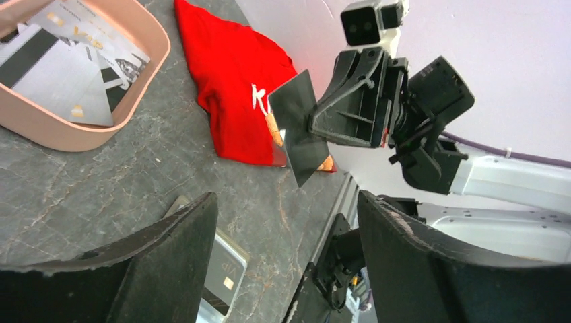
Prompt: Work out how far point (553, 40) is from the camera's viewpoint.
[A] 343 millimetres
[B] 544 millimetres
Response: B

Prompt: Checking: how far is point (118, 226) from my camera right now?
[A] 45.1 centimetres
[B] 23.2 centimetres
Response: B

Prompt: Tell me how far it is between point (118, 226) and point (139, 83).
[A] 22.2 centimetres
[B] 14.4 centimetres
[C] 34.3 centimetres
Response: B

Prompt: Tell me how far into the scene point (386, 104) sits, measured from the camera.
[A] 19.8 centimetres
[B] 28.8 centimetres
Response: B

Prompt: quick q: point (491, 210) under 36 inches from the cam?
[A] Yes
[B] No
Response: A

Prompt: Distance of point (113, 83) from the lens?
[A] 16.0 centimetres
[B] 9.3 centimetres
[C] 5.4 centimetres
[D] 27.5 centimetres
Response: D

